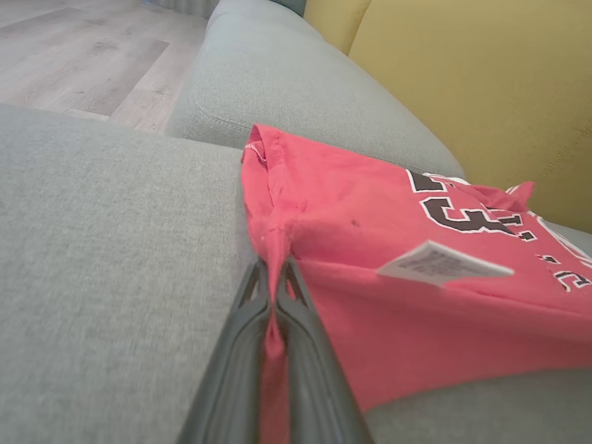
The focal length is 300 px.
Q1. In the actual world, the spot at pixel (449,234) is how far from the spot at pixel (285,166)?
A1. 13.4 cm.

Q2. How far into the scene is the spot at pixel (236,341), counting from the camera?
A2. 6.7 cm.

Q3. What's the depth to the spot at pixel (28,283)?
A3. 12.3 cm.

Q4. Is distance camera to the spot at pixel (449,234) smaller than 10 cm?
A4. No.

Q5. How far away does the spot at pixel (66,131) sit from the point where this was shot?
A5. 23.7 cm.

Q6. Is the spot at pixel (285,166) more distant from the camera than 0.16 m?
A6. Yes.

